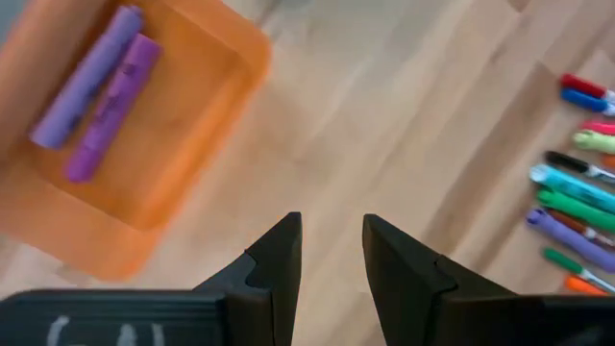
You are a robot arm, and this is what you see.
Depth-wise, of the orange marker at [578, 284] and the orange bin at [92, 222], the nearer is the orange bin.
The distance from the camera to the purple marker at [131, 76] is 23.3cm.
